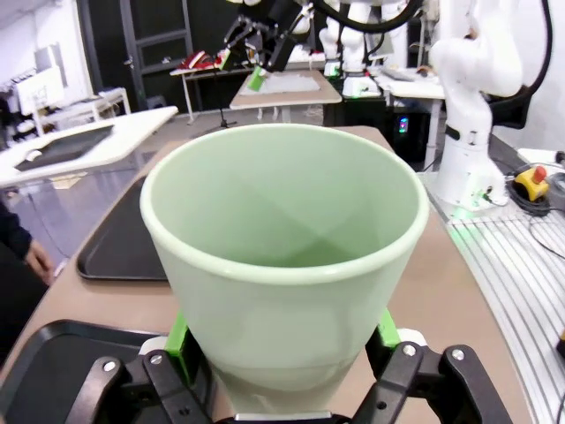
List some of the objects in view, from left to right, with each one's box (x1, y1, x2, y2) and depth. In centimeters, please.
black tray: [0, 321, 214, 424]; 25.0 cm
black tray: [77, 178, 167, 281]; 45.9 cm
black computer tower: [324, 97, 430, 163]; 261.5 cm

